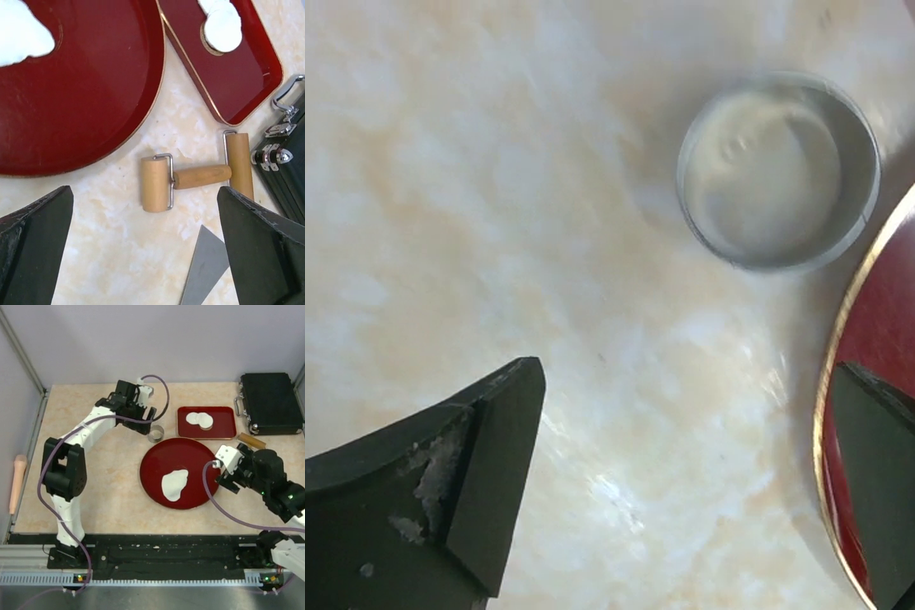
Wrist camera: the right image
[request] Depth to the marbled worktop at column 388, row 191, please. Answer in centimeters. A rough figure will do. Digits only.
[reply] 24
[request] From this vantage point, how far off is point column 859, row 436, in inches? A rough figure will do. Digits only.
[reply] 4
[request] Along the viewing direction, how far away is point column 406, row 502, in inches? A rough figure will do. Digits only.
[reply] 3
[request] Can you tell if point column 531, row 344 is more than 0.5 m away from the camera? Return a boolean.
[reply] false
